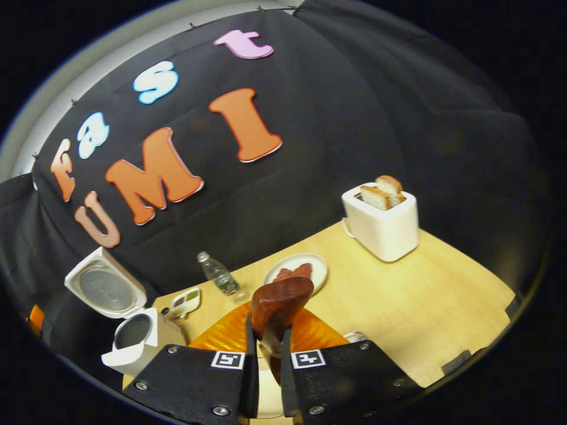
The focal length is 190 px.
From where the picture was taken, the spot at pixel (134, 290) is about 36.1 cm away.
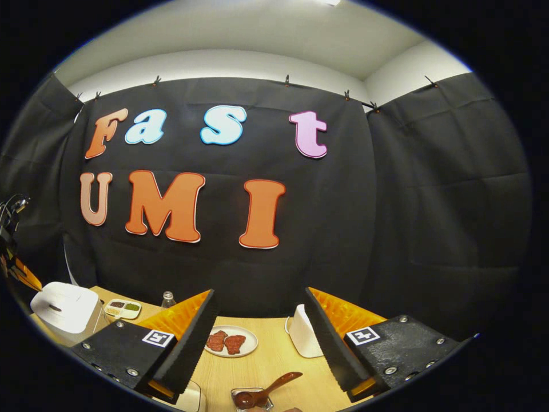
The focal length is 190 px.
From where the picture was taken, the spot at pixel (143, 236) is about 63.7 cm away.
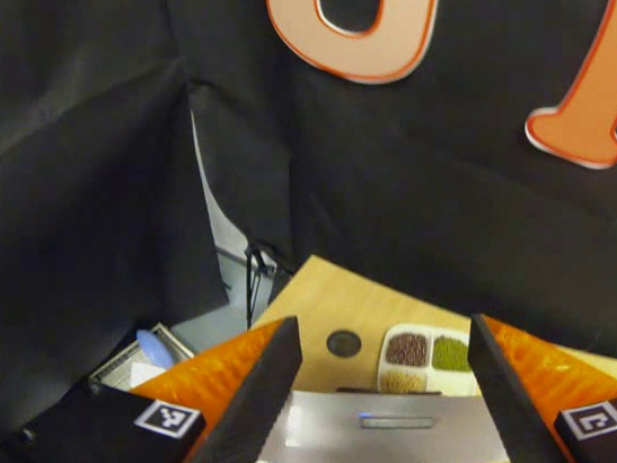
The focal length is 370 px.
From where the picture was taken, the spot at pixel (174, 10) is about 58.9 cm away.
